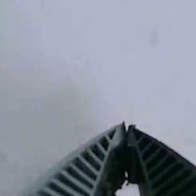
The white tabletop at (147, 1) has a depth from the camera of 16.8 cm.
Out of the spot at (17, 141) and the spot at (168, 155), closest to the camera is the spot at (168, 155).
Measured from the camera, the closer of the spot at (45, 60) and the spot at (126, 145) is the spot at (126, 145).
In this image, the depth of the spot at (133, 29) is roughly 16.7 cm.
Along the camera's viewing axis, the spot at (1, 102) is 17.2 cm out.
The distance from the spot at (17, 141) to the white tabletop at (147, 1) is 8.8 cm.
The spot at (1, 102) and the spot at (168, 155) are 9.3 cm apart.
